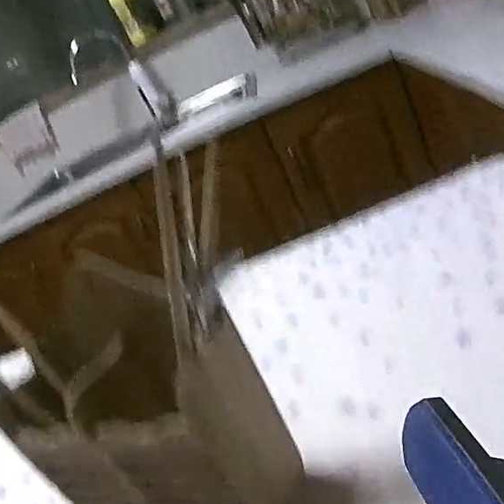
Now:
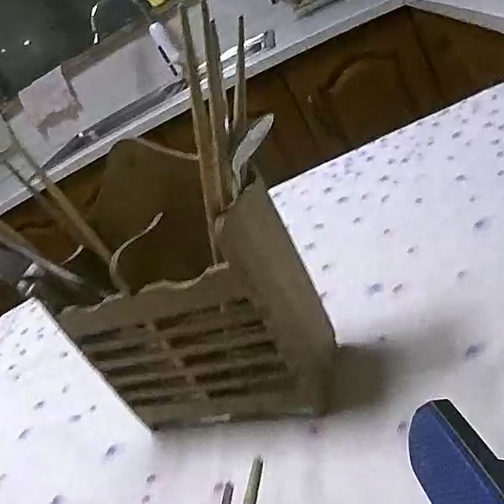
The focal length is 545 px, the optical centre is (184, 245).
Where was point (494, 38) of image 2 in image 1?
[487, 105]
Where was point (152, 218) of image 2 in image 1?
[114, 339]
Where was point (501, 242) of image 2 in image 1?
[485, 364]
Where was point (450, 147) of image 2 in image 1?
[435, 239]
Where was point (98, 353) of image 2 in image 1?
[55, 473]
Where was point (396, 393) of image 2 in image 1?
out of view
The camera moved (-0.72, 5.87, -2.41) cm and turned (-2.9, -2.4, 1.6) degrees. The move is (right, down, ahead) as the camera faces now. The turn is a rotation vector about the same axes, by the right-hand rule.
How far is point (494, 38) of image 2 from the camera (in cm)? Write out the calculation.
In image 1: (487, 105)
Lens distortion: too large to triangulate
Estimated depth ≈ 66.9 cm
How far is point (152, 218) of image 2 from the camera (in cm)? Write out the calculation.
In image 1: (114, 339)
Lens distortion: small
Corrected for the turn = (114, 339) rotated by (2.9, 2.4, -1.6) degrees = (140, 312)
Disparity in y = 312 - 218 = 94 px
Pixels from centre = 312 - 245 = 67 px
Depth = (focal length × move down - pixels from centre × move ahead) / disparity = (545 × 5.87 - 67 × (-2.41)) / 94 = (3199.15 - (-161.47)) / 94 = 3360.62 / 94 = 35.8 cm
